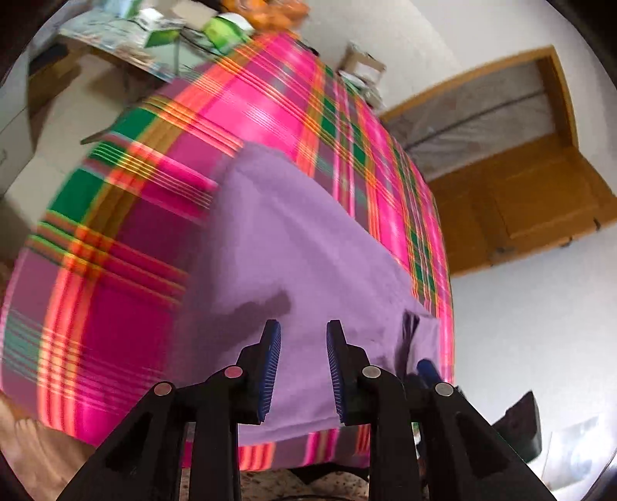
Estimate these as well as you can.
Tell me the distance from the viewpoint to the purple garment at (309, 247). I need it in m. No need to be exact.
0.19 m

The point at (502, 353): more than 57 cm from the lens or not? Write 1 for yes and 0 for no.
1

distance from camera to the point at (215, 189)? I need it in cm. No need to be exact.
17 cm

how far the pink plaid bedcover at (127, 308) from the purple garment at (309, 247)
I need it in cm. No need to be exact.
14 cm

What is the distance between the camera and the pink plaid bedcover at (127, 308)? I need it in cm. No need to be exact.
11 cm

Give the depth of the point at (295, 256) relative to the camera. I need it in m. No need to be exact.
0.18 m

